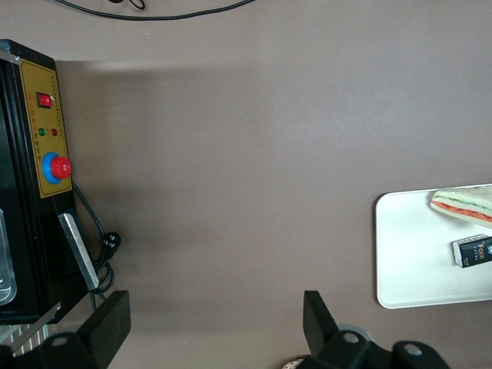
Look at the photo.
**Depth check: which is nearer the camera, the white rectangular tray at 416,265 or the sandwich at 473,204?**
Looking at the white rectangular tray at 416,265 and the sandwich at 473,204, what sits nearer the lens is the sandwich.

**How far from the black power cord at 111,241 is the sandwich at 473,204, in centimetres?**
The 3D distance between the sandwich at 473,204 and the black power cord at 111,241 comes to 67.7 centimetres.

